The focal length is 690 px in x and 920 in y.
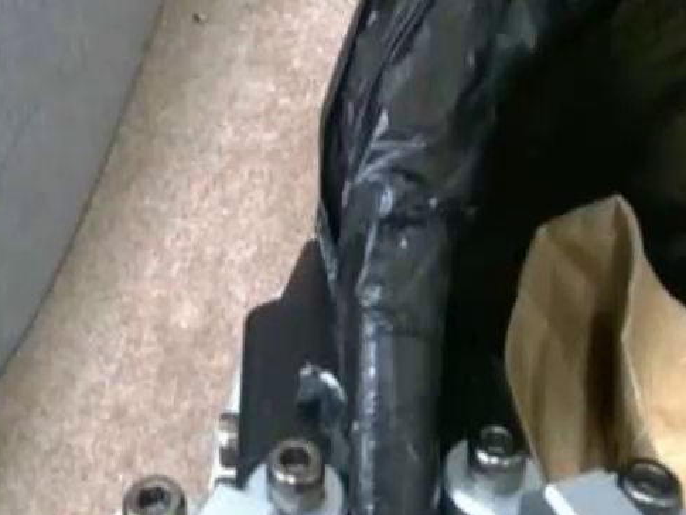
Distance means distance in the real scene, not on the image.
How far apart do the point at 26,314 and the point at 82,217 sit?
0.247ft

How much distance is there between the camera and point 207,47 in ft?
1.95

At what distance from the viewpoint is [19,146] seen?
434mm

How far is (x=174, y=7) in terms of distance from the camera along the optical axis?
2.033 ft

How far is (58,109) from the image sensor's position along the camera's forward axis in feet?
1.54

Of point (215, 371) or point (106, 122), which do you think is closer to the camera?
point (215, 371)

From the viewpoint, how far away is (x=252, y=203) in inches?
20.32

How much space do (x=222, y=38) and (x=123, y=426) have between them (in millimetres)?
277

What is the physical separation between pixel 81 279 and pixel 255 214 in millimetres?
136

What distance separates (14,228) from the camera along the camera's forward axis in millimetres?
447

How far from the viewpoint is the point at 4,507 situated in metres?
0.43

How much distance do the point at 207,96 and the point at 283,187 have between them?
10.3cm

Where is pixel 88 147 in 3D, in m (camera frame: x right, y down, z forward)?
(-0.198, -0.064, 0.517)

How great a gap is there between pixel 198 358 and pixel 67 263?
130 millimetres

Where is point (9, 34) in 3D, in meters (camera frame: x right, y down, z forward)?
(-0.204, -0.102, 0.402)

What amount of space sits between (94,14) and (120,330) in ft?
0.57

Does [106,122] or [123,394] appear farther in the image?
[106,122]

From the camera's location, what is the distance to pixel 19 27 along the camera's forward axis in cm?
41.2

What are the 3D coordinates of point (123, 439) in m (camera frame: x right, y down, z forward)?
(-0.147, 0.091, 0.442)

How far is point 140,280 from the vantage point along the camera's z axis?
19.44 inches
